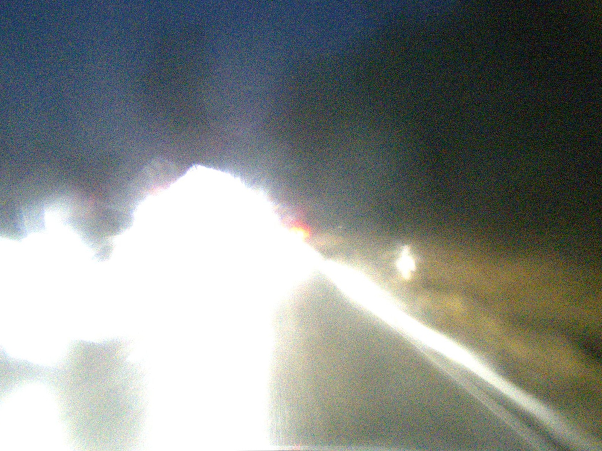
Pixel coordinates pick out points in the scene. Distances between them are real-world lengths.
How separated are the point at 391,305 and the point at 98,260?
540 centimetres

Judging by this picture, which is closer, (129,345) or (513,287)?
(129,345)

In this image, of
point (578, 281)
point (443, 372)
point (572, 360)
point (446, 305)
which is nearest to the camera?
point (572, 360)

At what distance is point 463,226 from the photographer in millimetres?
18426

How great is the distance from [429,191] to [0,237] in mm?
18688

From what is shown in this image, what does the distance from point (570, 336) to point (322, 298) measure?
5.72 m

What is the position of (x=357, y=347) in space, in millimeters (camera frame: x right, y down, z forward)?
(698, 1454, 7603)

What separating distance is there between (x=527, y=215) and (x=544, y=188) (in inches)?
88.5

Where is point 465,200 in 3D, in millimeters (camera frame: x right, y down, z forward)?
(5862, -834, 21811)

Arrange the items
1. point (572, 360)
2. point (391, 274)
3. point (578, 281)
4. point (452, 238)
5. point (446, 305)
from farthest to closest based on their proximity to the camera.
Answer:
point (452, 238), point (391, 274), point (446, 305), point (578, 281), point (572, 360)

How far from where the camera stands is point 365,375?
6278 mm

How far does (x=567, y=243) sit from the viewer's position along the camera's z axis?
10.4 meters

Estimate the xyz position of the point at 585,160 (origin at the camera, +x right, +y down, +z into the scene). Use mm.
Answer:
(6545, -1424, 14164)

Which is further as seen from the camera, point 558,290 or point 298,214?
point 298,214

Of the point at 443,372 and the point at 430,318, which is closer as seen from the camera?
the point at 443,372

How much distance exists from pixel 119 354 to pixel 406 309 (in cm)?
535

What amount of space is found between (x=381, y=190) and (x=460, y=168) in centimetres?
1747

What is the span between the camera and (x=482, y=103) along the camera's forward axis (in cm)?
2288

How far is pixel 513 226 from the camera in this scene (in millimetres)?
14383

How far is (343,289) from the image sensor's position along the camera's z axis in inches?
564

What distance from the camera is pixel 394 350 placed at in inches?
301

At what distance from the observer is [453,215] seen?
2038 cm

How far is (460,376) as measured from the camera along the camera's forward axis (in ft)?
21.2
